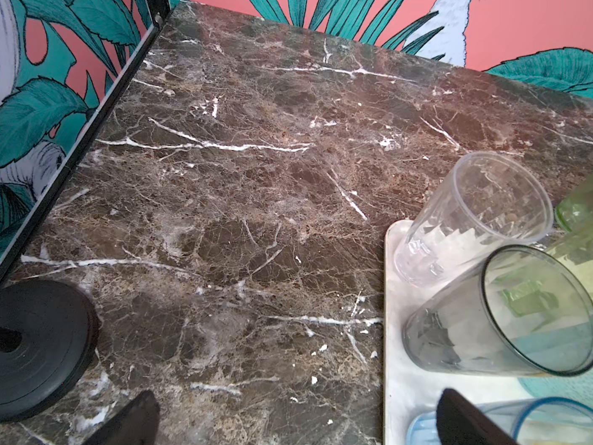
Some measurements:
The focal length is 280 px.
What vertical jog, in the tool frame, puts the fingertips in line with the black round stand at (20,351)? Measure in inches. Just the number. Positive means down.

4.0

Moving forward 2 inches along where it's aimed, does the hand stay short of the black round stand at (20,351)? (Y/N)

Y

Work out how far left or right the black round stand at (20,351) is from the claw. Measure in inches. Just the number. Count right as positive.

-9.3

